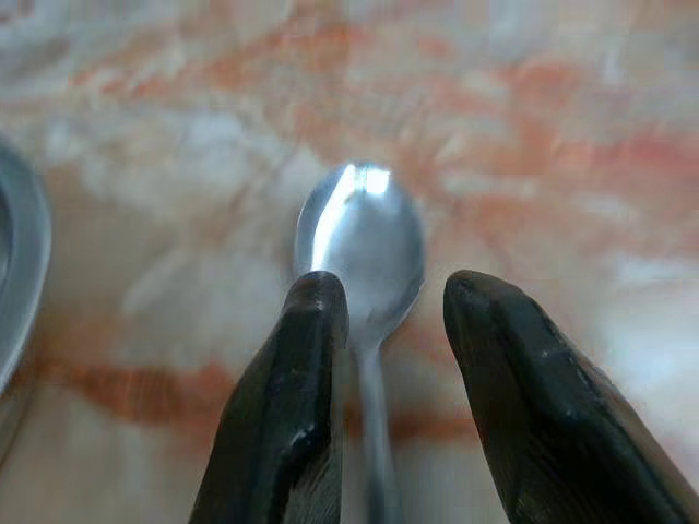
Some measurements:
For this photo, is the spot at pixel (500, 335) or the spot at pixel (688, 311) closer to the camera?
the spot at pixel (500, 335)
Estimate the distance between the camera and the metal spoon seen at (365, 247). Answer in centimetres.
14.2 cm
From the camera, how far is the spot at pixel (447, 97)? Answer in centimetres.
18.9 cm
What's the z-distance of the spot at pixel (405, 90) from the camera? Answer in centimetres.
19.5 cm
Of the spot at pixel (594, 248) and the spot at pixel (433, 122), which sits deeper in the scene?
the spot at pixel (433, 122)
